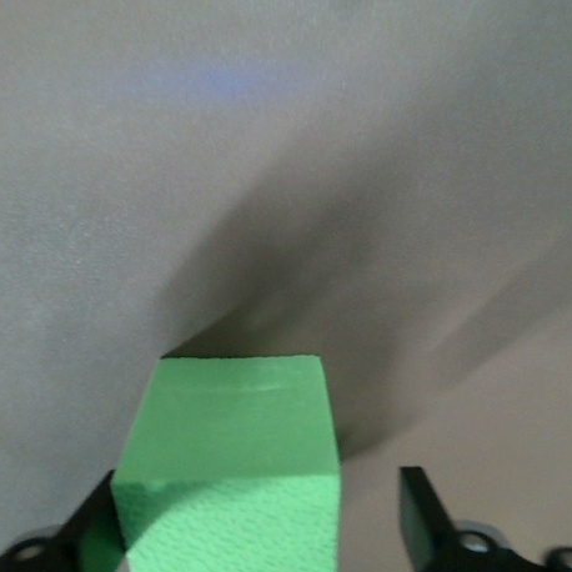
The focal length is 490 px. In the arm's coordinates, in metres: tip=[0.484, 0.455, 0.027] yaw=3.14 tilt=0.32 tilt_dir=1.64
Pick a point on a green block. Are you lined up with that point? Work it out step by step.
Green block: at (226, 481)
Spot straight below the gripper: (268, 477)
Offset right in the picture ≈ -0.009 m
Offset up in the picture ≈ 0.029 m
Picture right, in the arm's axes = (cos(yaw), sin(yaw)) = (cos(3.14), sin(3.14)) = (-1.000, 0.002)
Picture up, in the arm's axes = (-sin(yaw), cos(yaw)) = (-0.002, -1.000)
Move = offset right × picture right + offset up × picture up = -0.009 × (-1.000, 0.002) + 0.029 × (-0.002, -1.000) = (0.009, -0.029) m
Goal = tip + move = (0.484, 0.455) + (0.009, -0.029) = (0.493, 0.426) m
Length of the move = √(0.009² + (-0.029)²) = 0.030 m
Lined up (within 0.02 m)? 0.030 ≥ 0.02, so no
